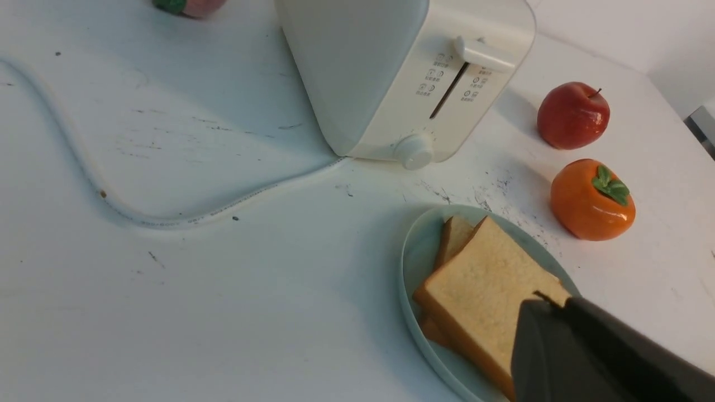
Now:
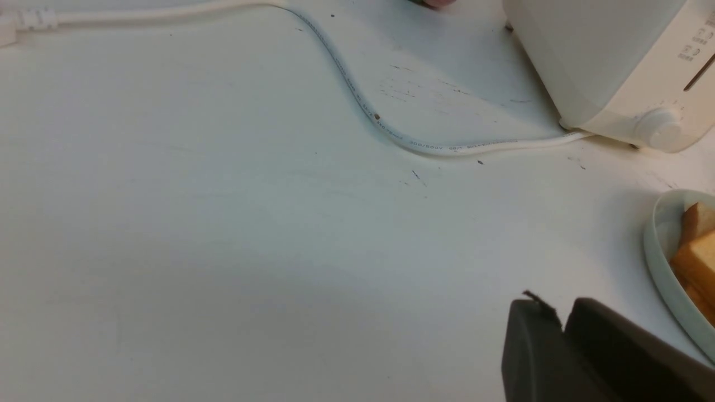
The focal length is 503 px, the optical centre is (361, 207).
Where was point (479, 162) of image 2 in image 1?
[234, 218]
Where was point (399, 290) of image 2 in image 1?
out of view
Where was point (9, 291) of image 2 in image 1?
out of view
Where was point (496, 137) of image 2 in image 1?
[257, 180]
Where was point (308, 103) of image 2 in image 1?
[11, 193]
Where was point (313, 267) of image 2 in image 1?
out of view
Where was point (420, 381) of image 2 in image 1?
out of view
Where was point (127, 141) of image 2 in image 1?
out of view
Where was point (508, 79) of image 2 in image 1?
[280, 99]
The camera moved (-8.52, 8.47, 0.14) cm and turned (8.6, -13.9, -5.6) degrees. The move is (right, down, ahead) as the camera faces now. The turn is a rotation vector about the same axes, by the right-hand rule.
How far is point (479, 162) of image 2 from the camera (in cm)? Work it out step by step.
In image 1: (234, 218)
Lens distortion: small
Corrected for the turn = (234, 218) rotated by (-8.6, 13.9, 5.6) degrees = (354, 287)
Shift in x = 354 - 479 = -125 px
Pixels from centre = 354 - 361 = -7 px
Depth = (focal length · move right - pixels from centre · move ahead) / shift = (503 · (-8.52) - (-7) · 0.14) / (-125) = (-4285.56 - (-0.98)) / (-125) = -4284.58 / (-125) = 34.3 cm
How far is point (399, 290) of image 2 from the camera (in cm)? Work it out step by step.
In image 1: out of view, so can't triangulate
Estimated depth ≈ 24.2 cm
